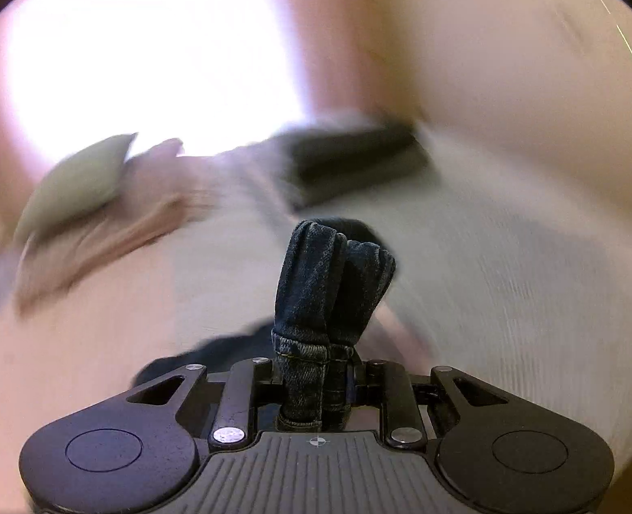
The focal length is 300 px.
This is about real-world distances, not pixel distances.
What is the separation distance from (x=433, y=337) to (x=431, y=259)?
0.15m

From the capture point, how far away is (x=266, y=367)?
3.76 inches

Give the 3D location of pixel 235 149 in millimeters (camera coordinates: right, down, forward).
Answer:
(-372, -503, 1309)

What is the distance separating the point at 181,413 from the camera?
6.0 cm

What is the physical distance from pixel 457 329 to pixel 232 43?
1.77 meters

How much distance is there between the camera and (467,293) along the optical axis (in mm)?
359

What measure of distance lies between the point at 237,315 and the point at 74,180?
66.3 cm

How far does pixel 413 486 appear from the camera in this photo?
0.132ft

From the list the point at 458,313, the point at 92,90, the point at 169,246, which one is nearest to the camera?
the point at 458,313

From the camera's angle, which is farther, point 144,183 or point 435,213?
point 144,183

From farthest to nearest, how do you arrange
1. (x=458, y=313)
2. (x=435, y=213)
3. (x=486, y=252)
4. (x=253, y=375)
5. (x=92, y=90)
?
(x=92, y=90) > (x=435, y=213) > (x=486, y=252) > (x=458, y=313) > (x=253, y=375)

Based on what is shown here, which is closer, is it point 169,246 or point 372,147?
point 372,147

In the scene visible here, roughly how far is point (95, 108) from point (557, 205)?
78.41 inches

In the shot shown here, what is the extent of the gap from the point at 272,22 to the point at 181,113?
0.74m

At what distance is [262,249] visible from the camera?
0.58 metres

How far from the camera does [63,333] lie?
52.0 centimetres

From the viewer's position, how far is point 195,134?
155.8 centimetres

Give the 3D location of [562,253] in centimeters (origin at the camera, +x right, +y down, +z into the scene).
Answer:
(38.3, -1.3, 35.1)

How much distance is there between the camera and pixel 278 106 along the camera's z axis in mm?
1646

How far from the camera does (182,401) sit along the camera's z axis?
64 mm

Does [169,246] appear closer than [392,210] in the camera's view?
No

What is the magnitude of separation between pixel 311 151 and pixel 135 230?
48.4 cm

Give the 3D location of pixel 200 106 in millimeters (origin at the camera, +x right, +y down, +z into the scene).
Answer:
(-656, -876, 1483)
